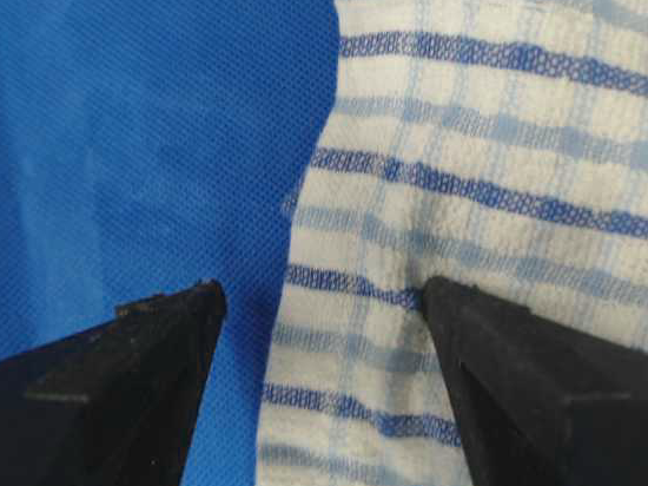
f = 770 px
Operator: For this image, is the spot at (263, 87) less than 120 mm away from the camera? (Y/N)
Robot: N
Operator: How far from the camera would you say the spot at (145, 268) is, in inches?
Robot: 7.0 in
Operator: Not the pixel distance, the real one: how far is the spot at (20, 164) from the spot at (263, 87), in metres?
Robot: 0.062 m
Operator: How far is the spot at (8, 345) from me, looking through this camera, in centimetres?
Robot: 18.0 cm
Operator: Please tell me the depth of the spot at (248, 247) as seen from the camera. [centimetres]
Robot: 17.0 cm
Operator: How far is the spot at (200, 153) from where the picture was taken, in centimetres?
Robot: 17.2 cm
